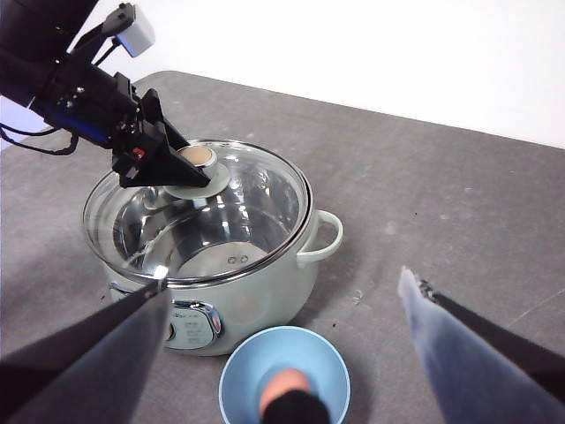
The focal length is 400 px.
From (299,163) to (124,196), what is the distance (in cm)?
33.9

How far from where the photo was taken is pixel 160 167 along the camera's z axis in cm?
37.4

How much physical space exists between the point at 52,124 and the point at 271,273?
0.229m

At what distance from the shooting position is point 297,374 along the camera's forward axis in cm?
39.2

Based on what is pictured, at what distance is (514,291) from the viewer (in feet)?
1.610

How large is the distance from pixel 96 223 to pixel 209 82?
2.212 feet

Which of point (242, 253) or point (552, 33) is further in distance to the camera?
point (552, 33)

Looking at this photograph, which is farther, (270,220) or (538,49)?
(538,49)

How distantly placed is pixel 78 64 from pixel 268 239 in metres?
0.288

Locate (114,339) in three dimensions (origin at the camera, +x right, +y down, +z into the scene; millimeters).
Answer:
(-41, 30, 94)

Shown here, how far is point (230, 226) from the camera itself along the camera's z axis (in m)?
0.532

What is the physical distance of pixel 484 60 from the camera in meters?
0.688

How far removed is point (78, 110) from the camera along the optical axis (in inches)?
12.97

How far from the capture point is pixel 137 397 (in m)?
0.109

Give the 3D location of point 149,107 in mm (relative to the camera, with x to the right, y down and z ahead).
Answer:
(-133, -98, 379)

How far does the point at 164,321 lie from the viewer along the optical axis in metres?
0.124

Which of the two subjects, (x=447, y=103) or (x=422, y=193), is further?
(x=447, y=103)
